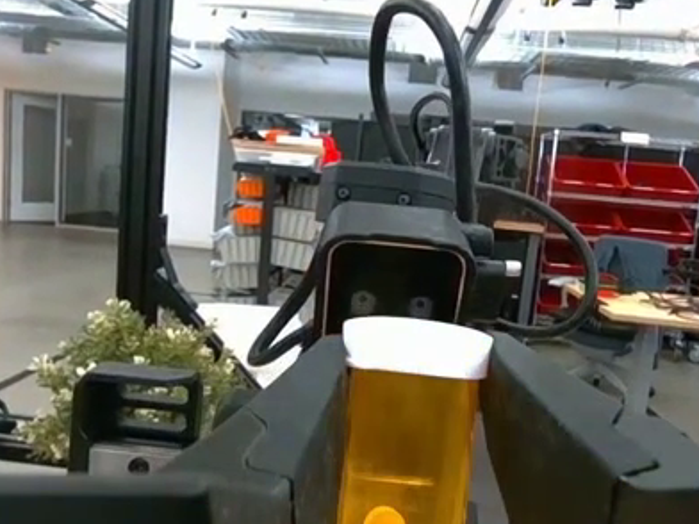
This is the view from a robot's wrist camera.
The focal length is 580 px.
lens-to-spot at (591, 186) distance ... 4.32 m
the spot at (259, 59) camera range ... 5.11 m
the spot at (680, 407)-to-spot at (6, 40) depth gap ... 1.78 m
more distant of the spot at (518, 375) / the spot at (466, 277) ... The spot at (466, 277)
